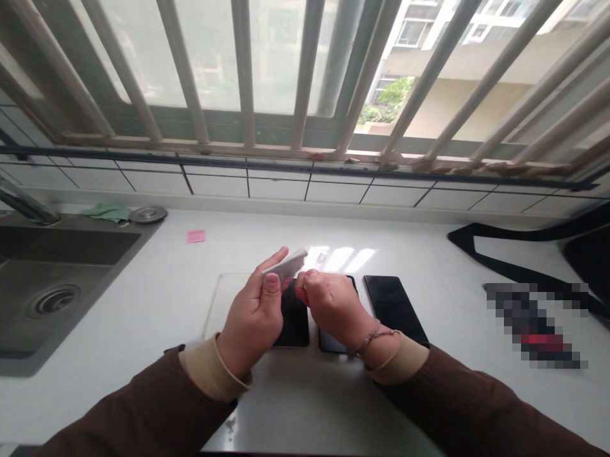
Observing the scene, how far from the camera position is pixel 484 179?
1.747ft

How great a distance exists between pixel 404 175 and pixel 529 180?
290 millimetres

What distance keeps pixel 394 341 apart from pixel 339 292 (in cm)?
9.0

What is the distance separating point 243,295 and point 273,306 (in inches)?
1.62

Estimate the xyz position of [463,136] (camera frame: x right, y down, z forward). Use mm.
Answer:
(552, -435, 796)

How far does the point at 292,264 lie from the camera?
0.925 ft

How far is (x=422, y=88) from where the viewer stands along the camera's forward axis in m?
0.38

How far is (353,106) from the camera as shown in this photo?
39.0cm

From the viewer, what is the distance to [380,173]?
1.636 ft

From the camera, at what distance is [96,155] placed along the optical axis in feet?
1.34

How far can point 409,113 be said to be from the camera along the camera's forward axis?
405mm

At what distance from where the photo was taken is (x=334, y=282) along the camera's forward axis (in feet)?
0.87

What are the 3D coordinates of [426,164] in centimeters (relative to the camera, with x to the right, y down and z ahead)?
(26.1, -18.6, 47.8)

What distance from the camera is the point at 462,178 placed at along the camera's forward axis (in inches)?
20.69

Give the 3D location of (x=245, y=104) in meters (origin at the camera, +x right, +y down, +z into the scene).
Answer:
(-0.112, -0.307, 0.369)
